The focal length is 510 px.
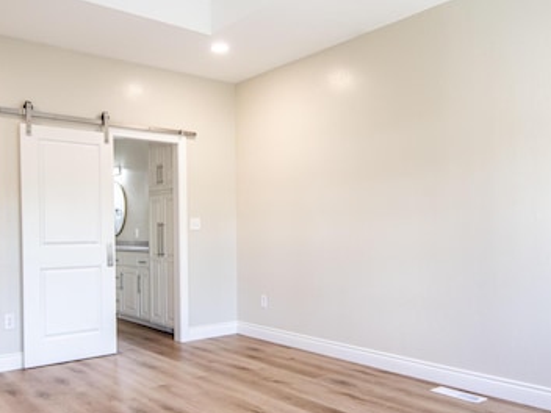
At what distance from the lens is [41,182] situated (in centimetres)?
411

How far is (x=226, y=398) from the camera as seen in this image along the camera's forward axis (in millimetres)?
3376

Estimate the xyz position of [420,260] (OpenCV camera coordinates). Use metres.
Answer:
(1.06, 0.41, 3.93)

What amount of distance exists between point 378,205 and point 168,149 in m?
2.38

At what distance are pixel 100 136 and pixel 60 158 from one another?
0.43 m

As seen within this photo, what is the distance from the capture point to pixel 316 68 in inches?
187

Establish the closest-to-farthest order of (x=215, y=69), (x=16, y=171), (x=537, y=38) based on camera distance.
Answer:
(x=537, y=38)
(x=16, y=171)
(x=215, y=69)

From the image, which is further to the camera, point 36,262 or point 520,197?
point 36,262

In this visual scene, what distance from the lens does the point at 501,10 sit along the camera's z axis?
11.6 feet

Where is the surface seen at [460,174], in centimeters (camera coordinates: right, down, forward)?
(127, -22, 372)

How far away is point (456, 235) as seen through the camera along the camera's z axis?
3737 millimetres

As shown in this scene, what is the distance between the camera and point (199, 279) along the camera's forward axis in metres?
5.21

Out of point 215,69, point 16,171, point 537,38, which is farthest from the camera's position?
point 215,69

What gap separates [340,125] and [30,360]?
10.7 ft

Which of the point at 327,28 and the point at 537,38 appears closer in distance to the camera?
the point at 537,38

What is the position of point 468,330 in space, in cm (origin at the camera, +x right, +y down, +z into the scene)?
(132, 86, 365)

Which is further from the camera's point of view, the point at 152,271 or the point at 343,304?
the point at 152,271

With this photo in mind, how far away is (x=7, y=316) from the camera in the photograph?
390 cm

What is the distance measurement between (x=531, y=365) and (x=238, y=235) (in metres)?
3.05

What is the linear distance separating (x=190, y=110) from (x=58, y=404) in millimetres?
3122

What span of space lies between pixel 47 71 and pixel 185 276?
7.48 ft

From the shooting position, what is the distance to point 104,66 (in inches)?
181

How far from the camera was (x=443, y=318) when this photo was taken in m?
3.79
